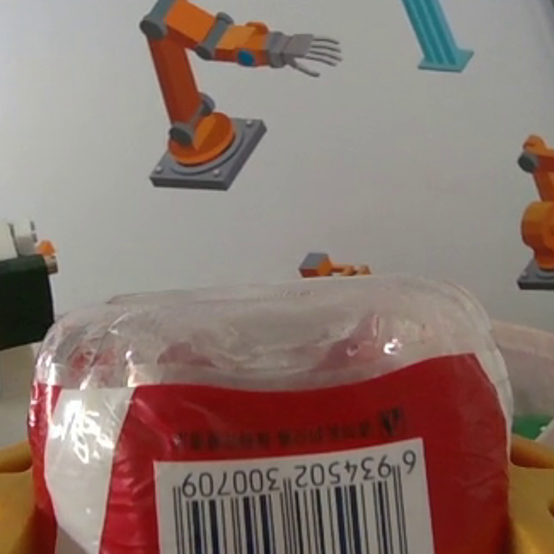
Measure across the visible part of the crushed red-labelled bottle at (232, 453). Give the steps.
Actual size ≈ 4.7 cm
Endpoints: (33, 453), (507, 453)
Size in pixels = 507 - 33 = 474 px
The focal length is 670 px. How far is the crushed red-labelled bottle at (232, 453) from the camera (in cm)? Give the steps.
Distance = focal length * actual size / size in pixels = 670 * 4.7 / 474 = 6.6 cm
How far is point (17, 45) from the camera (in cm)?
61.8
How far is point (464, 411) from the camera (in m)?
0.065
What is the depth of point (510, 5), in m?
0.695
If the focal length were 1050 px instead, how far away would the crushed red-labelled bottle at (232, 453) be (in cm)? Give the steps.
Distance = focal length * actual size / size in pixels = 1050 * 4.7 / 474 = 10.4 cm
